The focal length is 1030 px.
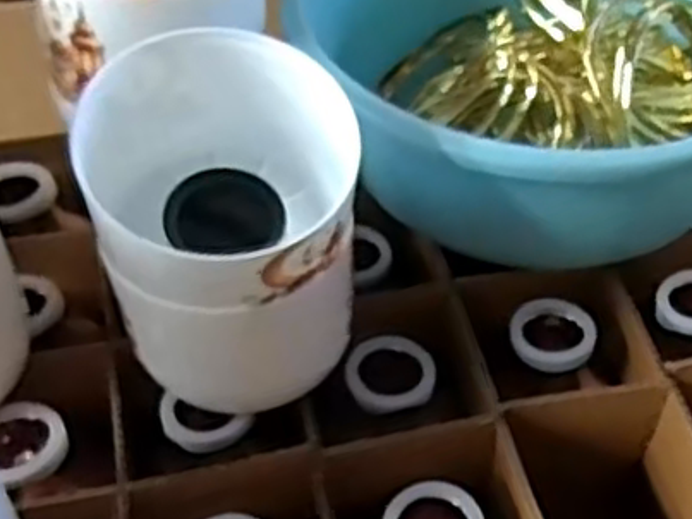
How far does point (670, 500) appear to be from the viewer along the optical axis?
66.1 cm

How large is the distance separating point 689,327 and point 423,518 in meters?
0.243

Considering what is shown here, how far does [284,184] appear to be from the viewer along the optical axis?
669 mm

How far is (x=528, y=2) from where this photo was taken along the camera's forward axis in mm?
799

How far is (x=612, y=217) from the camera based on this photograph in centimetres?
66.4

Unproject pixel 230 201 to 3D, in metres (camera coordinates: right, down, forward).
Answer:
(-0.066, -0.033, 0.641)

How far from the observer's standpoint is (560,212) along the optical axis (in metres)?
0.649

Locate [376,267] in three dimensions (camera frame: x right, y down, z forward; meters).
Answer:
(0.025, 0.007, 0.751)

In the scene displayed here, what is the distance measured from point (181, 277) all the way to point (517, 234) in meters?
0.225

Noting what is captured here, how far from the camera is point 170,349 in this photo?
62.0cm

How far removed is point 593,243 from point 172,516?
319 millimetres

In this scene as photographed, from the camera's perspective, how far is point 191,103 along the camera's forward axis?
620 mm

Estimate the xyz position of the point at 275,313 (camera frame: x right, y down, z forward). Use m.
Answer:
(-0.038, 0.032, 0.599)

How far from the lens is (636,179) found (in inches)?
25.72

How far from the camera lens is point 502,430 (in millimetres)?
631
